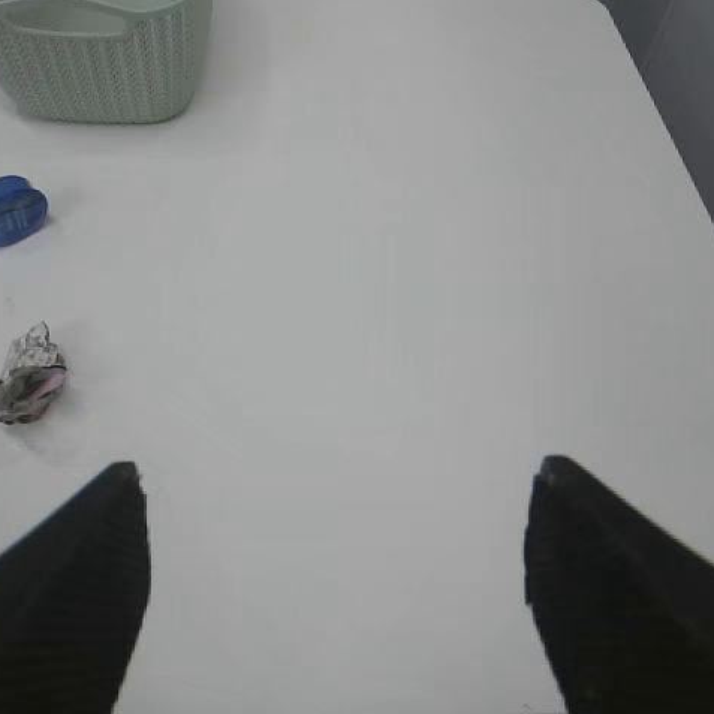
1. If the image were mistakenly rotated a full 360 degrees, which side of centre would the blue sharpener seen at (11, 208) land on, left or right?
left
2. Which of the gripper's sides, right or left, faces away from the blue sharpener seen at (11, 208) from the wrist camera's view?
right
3. If someone blew on the paper seen at (30, 383) from the side facing away from the middle of the photo, which way would it drift in the image, right or left?
right
